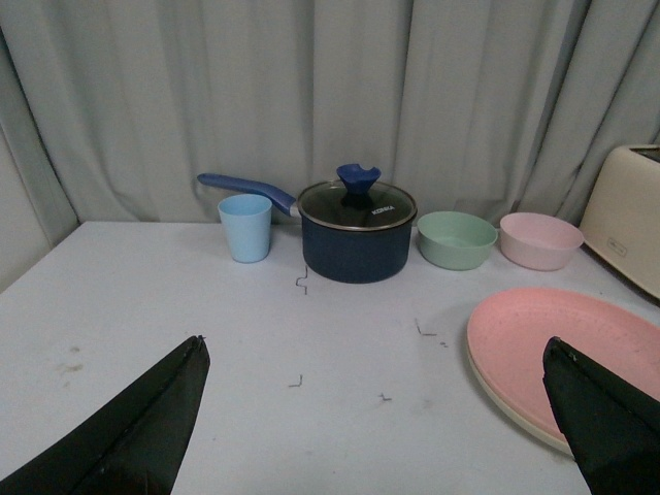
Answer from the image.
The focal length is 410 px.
- which is deeper the spot at pixel x=238, y=44 or the pink plate located at x=526, y=345
- the spot at pixel x=238, y=44
- How far back from the lens is the spot at pixel x=51, y=185? In millimeters, please.
- 635 mm
- Along the camera's depth axis, how much farther is the spot at pixel x=418, y=75 than the spot at pixel x=591, y=349? In millimeters, please.
- 93 mm
